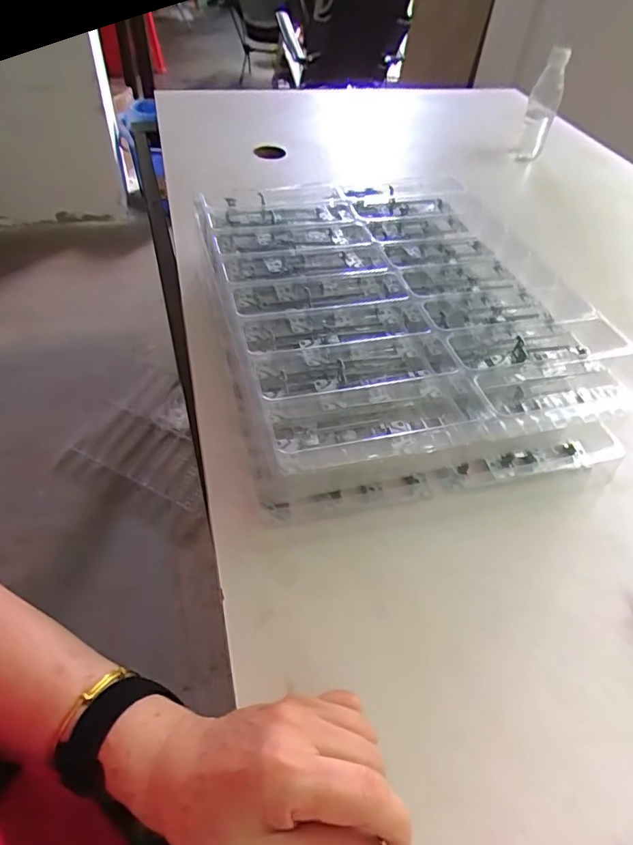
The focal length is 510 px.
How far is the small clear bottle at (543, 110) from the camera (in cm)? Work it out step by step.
Edge pixels: (565, 45), (521, 161)
Actual size ≈ 22.2 cm
Size in the image = √((565 − 521)² + (161 − 45)²) = 124 px
Distance = focal length × actual size / size in the image = 510 × 22.2 / 124 = 91.3 cm
